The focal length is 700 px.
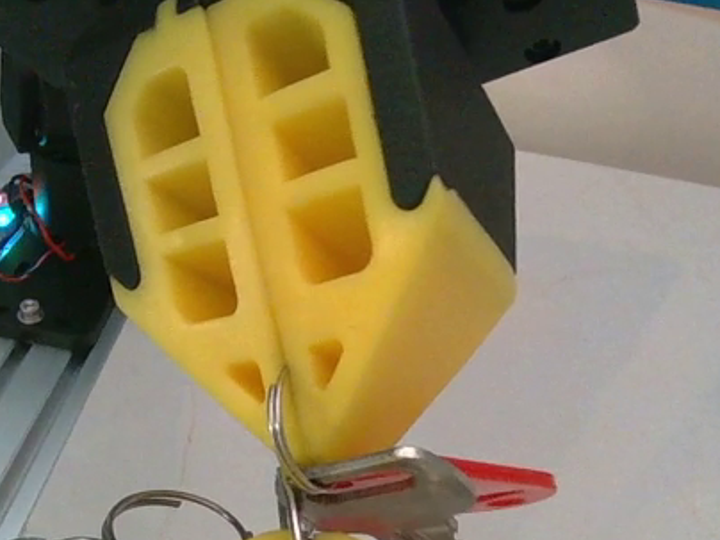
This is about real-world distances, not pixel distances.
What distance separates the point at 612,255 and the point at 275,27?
18.58 inches

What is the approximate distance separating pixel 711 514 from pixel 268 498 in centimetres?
21.3

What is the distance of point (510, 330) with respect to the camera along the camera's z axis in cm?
42.7

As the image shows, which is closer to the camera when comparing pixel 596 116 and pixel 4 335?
pixel 4 335

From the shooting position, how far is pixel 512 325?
432 millimetres

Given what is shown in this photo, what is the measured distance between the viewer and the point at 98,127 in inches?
3.87

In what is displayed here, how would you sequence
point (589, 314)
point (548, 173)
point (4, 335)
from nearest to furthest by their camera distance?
1. point (4, 335)
2. point (589, 314)
3. point (548, 173)

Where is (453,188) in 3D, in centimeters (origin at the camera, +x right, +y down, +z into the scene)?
(1.1, -0.9, 8.4)

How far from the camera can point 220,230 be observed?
0.296ft

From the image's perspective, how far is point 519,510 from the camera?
1.049 ft

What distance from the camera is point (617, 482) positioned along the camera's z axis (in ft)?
1.13

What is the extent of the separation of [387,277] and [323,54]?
29 millimetres

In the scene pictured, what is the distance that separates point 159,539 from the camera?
0.27m

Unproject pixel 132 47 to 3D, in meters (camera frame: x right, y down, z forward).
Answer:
(-0.031, -0.031, 0.096)

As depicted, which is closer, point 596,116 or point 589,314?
point 589,314

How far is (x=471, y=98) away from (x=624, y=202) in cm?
53.1

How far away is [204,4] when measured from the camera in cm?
9.2

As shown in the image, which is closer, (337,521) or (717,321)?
(337,521)

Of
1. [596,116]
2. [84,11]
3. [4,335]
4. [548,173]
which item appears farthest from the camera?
[596,116]

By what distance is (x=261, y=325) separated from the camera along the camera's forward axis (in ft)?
0.29

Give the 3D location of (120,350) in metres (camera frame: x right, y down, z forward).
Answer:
(-0.125, 0.042, 0.354)

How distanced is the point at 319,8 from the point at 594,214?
0.52 meters

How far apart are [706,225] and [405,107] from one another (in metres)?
0.57
